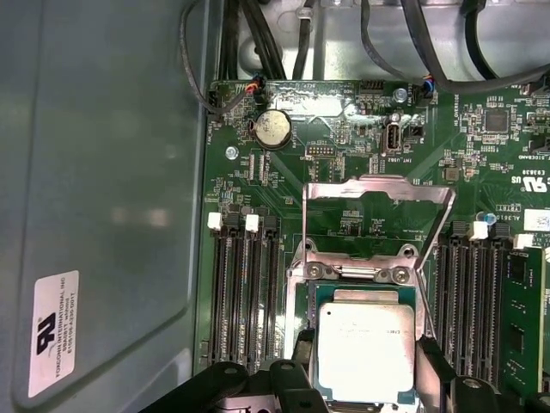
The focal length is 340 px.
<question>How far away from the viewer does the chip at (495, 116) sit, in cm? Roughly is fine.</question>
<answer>~18 cm</answer>
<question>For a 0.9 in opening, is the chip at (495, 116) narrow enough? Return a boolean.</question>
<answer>True</answer>
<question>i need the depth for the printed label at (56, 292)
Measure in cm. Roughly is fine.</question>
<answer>~9 cm</answer>
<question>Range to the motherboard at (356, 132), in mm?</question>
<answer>~191 mm</answer>
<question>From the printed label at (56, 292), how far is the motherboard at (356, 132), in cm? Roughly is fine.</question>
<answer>~16 cm</answer>
